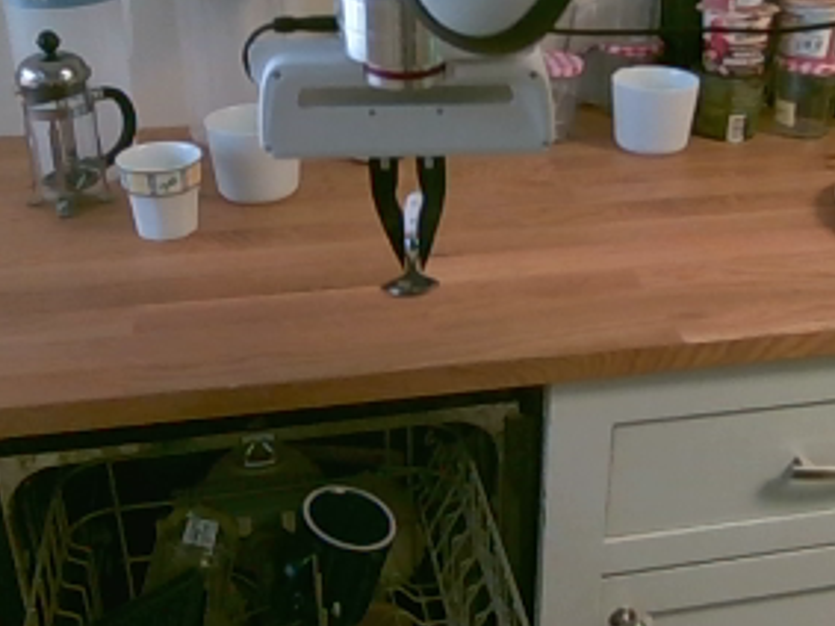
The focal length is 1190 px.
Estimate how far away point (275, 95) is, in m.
0.779
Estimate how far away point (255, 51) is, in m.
0.778
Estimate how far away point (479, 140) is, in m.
0.798
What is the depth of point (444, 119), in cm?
79.0
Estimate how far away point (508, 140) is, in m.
0.798
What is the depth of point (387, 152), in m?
0.805
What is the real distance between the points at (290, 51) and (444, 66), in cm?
10.0
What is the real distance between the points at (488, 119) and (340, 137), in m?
0.100
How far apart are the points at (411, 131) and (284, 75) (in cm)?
9.2
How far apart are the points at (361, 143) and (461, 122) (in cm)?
6.9
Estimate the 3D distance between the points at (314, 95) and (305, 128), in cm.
2.4
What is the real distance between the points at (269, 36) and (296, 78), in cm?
3.2
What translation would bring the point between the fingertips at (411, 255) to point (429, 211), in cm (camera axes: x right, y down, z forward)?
1.3, -3.1, -3.4
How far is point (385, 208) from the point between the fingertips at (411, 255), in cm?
5.2
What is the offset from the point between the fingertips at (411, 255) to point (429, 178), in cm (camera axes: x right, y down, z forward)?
1.3, -5.3, -4.9
